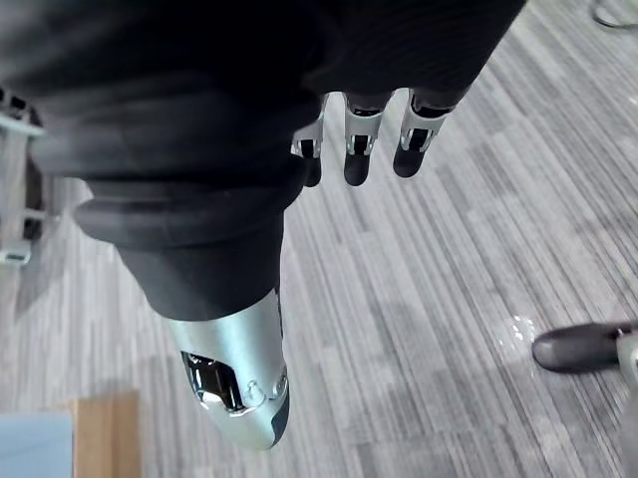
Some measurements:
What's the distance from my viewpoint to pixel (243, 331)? About 7.2 cm.
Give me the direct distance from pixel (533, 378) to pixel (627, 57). About 64.9 cm.
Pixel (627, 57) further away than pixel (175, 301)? Yes.
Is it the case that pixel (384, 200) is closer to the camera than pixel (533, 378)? No.
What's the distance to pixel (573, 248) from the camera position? About 53.7 cm.
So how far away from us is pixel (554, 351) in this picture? About 50.5 cm.
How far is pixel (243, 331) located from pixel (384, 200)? About 68.6 cm.
